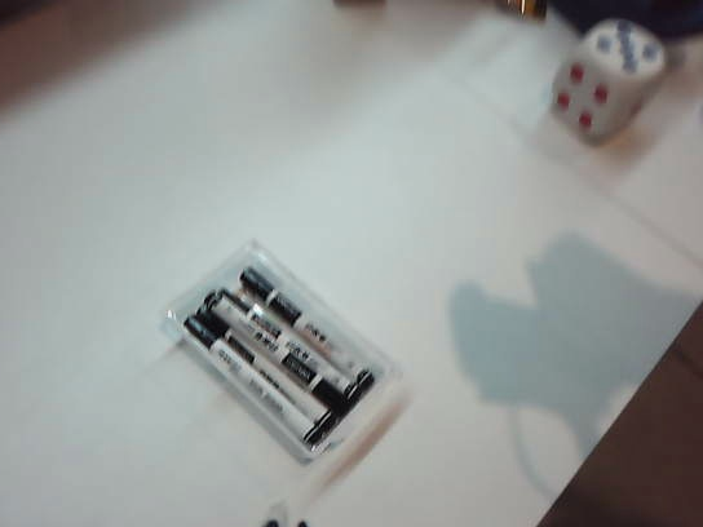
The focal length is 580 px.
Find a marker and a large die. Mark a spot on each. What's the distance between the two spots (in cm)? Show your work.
Marker: at (229, 361), depth: about 46.1 cm
Large die: at (613, 71), depth: about 58.1 cm
Offset across the image: about 45.0 cm
Depth offset = 58.1 - 46.1 = 12.0 cm
Total distance = sqrt(offset across the image^2 + depth offset^2) = sqrt(45.0^2 + 12.0^2) = 46.6 cm
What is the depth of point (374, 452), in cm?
45.7
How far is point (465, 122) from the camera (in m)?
0.636
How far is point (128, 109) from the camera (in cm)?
58.0
